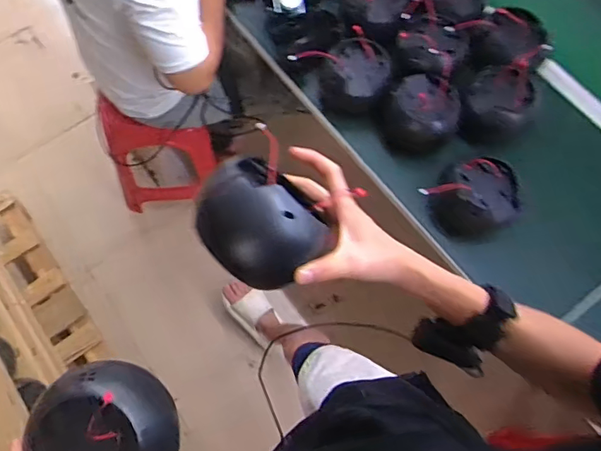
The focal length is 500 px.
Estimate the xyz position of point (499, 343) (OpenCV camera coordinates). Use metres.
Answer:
(0.190, 0.113, 0.497)

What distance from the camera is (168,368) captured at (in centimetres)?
143.7

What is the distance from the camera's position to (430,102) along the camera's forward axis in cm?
85.6

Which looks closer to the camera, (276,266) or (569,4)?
(276,266)

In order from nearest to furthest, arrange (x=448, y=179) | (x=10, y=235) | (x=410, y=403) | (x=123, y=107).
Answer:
(x=410, y=403) < (x=448, y=179) < (x=123, y=107) < (x=10, y=235)

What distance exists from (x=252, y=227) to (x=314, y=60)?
22.35 inches

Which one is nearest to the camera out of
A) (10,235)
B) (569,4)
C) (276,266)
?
(276,266)

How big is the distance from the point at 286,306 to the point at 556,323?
1.121m

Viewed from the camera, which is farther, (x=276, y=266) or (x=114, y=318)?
(x=114, y=318)

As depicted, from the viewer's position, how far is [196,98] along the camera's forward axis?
3.758 feet

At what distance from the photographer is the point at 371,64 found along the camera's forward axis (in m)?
0.894

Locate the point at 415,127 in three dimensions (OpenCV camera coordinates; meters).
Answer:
(0.189, -0.163, 0.851)

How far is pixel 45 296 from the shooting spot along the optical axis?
138.9 cm

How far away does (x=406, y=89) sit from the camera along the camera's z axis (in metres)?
0.870

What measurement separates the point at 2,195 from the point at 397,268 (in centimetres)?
139.5

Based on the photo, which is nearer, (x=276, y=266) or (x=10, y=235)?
(x=276, y=266)

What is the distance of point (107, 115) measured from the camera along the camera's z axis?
125.2 cm

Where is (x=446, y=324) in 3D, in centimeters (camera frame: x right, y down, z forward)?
(14.7, 10.1, 52.4)

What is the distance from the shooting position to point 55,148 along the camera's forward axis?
1645 millimetres

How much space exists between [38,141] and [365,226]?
5.065 ft

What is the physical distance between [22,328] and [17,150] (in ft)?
2.487

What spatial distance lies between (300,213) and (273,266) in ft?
0.172

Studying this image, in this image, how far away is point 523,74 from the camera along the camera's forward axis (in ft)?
2.705
